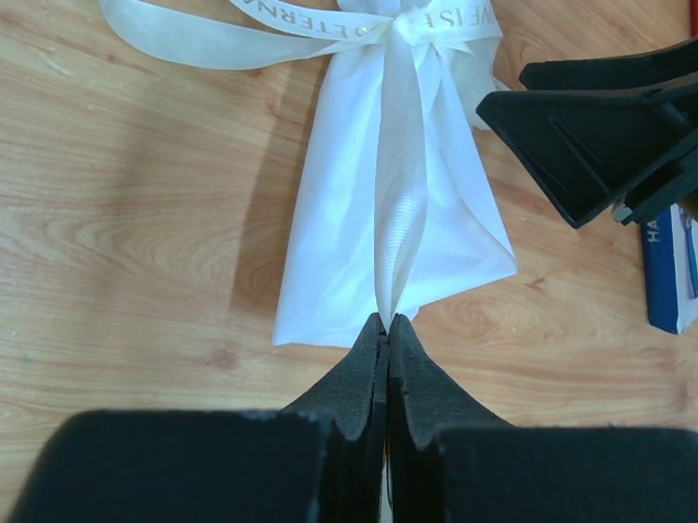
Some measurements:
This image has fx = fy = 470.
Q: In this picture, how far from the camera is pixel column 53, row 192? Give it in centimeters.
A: Somewhere near 22.1 cm.
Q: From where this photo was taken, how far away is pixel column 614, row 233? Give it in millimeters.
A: About 435 mm.
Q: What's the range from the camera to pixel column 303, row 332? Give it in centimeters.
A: Approximately 25.7 cm.
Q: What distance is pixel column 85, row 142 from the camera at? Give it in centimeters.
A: Depth: 22.4 cm.
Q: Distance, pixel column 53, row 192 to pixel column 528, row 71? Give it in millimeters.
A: 267 mm
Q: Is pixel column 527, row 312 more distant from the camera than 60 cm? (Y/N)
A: N
